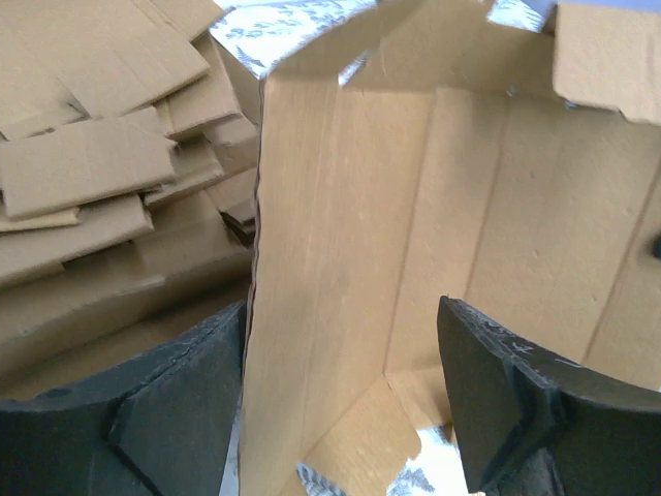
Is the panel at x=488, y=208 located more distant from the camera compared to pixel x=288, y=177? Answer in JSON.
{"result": true}

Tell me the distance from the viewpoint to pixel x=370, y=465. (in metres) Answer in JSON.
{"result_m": 0.235}

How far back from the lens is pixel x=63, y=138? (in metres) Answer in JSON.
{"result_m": 0.256}

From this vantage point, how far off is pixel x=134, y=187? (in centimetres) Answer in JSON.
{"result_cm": 24.7}

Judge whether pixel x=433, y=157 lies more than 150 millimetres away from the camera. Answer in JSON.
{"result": true}

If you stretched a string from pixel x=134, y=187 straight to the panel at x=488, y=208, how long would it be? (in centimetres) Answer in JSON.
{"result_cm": 20.0}

